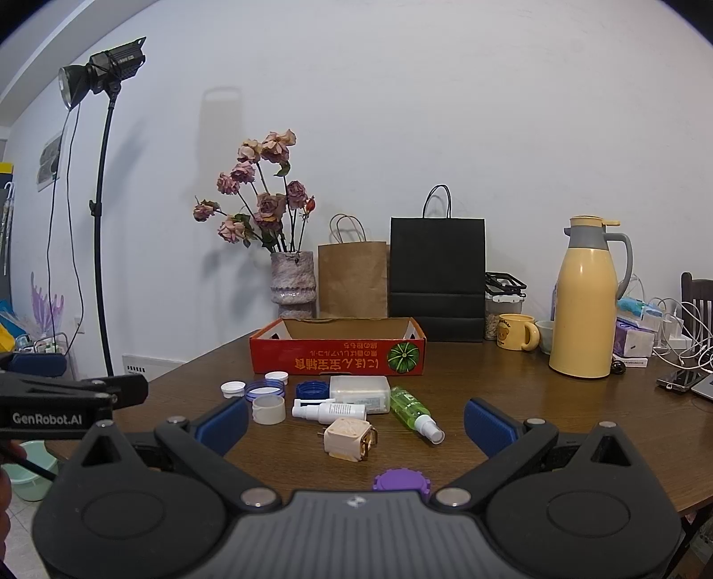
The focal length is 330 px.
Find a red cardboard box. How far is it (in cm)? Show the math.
Pixel: (390, 346)
Edge pixels: (250, 346), (424, 346)
Apparent size = 424 - 250 = 174 px
True size ≈ 32.7 cm
Distance = focal length × true size / apparent size = 330 × 32.7 / 174 = 62.0 cm
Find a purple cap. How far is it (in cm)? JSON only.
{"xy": [397, 479], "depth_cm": 27.9}
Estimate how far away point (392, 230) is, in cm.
85.3
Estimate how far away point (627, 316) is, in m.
0.576
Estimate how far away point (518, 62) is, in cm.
76.1
